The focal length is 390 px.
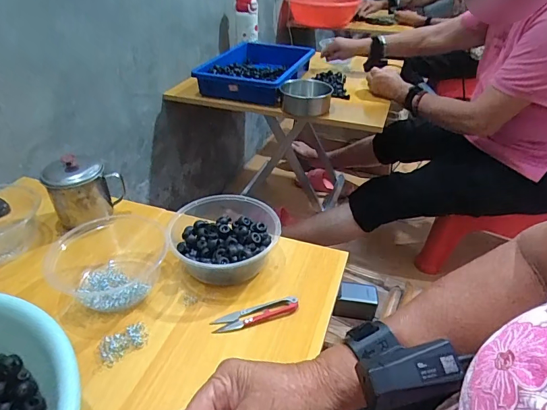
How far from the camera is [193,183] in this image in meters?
1.261

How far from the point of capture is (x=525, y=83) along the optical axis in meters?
0.790

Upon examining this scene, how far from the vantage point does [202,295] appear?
0.475 m

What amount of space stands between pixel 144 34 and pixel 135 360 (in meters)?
0.764

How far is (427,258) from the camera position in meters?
1.250

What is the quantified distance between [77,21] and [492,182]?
3.186 ft

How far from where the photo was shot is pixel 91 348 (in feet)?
1.367

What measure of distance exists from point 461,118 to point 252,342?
0.747 metres

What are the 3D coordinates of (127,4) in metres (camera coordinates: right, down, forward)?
(-0.318, -0.438, 0.847)

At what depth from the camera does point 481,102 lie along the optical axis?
0.862 meters

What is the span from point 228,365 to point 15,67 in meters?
0.637

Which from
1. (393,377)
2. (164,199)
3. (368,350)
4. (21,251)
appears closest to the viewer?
(393,377)

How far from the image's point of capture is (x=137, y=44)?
0.887 m

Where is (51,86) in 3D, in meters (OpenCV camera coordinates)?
(-0.413, -0.220, 0.722)

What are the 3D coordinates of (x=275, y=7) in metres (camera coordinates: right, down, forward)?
(0.008, -0.774, 1.518)

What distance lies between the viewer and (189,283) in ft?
1.601

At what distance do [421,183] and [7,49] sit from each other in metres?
0.938

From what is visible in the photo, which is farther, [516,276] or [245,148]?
[245,148]

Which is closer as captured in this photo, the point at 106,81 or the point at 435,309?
the point at 435,309

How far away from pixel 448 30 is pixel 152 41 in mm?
813

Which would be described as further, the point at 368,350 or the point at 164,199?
the point at 164,199

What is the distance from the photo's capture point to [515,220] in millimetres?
1007

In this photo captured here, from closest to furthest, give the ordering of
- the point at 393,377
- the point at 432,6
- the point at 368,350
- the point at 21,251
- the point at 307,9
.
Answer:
the point at 393,377
the point at 368,350
the point at 21,251
the point at 307,9
the point at 432,6
